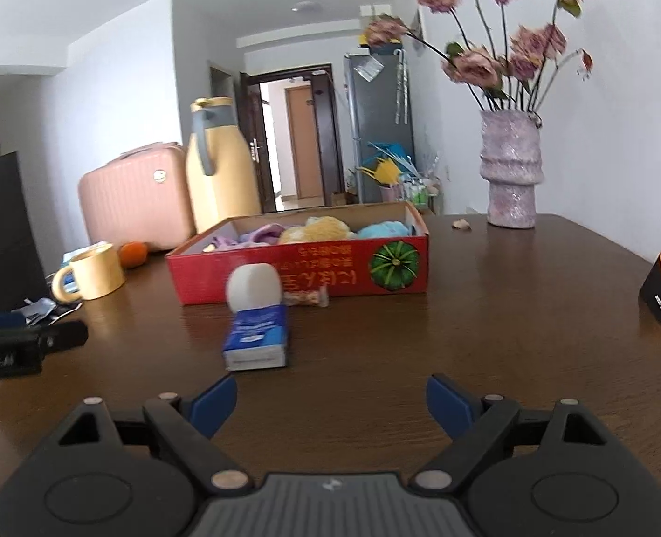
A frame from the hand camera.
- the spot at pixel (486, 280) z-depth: 41.9 cm
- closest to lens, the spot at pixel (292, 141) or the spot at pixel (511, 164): The spot at pixel (511, 164)
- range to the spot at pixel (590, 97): 52.3 cm
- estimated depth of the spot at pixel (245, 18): 333.1 cm
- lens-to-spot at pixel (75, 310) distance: 48.4 cm
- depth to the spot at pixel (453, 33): 134.2 cm
